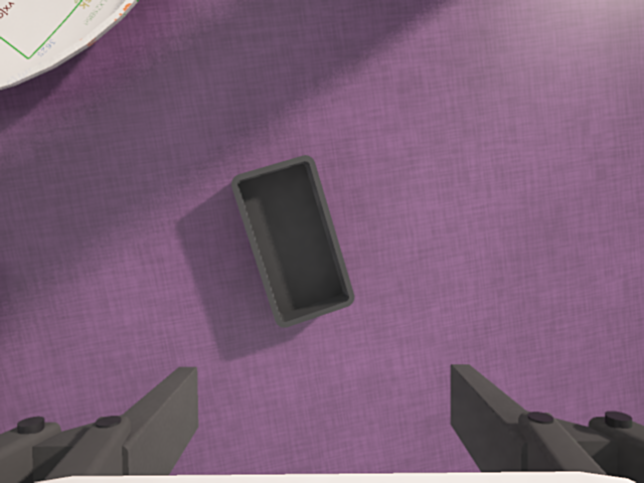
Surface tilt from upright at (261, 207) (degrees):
90°
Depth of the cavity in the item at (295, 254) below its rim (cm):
1.7cm
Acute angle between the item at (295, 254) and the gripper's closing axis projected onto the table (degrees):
74°
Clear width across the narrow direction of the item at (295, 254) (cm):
3.6cm
